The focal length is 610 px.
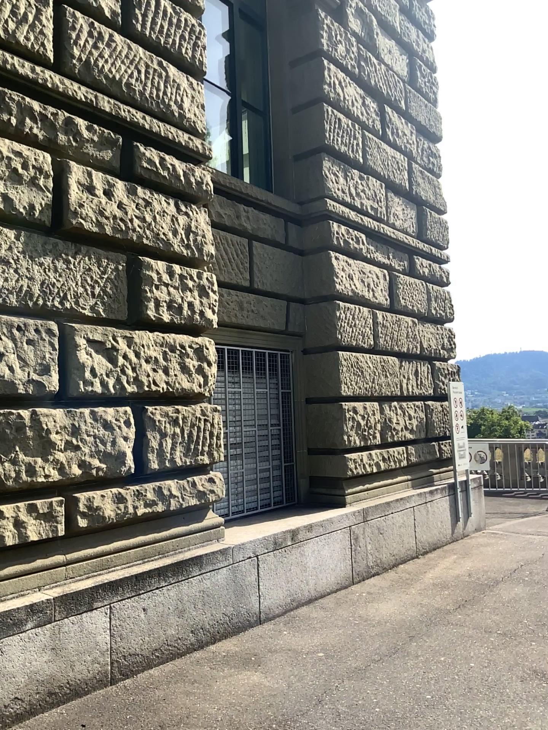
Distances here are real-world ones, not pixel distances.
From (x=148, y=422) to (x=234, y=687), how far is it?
1.66 m

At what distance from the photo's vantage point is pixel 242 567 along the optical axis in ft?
14.4

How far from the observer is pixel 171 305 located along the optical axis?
4273 millimetres

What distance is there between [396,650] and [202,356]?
2370 mm

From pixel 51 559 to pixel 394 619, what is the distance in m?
2.56

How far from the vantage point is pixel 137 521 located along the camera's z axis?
3875 millimetres

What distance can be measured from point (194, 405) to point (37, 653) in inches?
71.9

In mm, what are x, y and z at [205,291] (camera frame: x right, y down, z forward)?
(-504, -496, 4547)

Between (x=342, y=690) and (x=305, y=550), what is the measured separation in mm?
1634

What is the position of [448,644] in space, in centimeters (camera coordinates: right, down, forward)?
(116, 190, 401)

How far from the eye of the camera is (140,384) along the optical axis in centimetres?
399

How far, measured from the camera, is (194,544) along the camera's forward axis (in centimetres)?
424

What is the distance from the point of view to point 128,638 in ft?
11.7

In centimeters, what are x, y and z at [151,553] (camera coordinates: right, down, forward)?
(-79, 127, 394)

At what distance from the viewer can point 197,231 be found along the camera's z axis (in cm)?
456

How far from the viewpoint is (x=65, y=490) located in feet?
11.5

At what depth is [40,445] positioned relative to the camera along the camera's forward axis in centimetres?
341
